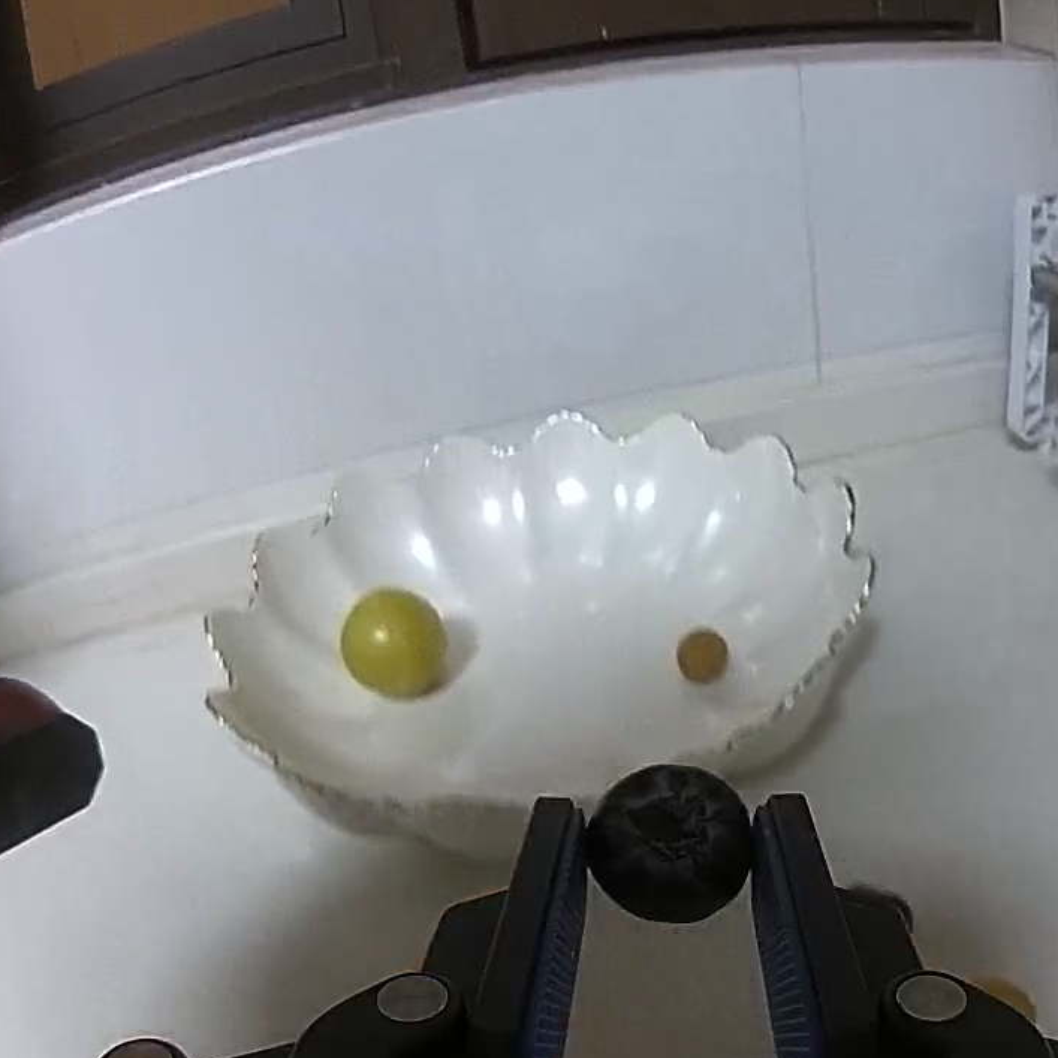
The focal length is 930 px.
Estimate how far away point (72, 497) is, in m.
0.472
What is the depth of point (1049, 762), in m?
0.343
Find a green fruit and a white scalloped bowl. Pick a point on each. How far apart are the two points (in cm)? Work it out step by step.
Green fruit: pixel (392, 642), depth ≈ 38.9 cm
White scalloped bowl: pixel (566, 554), depth ≈ 48.5 cm
Gap across the image ≈ 7.7 cm
Depth gap = 48.5 − 38.9 = 9.6 cm
Total distance = √(gap across the image² + depth gap²) = √(7.7² + 9.6²) = 12.3 cm
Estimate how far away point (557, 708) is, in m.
0.398
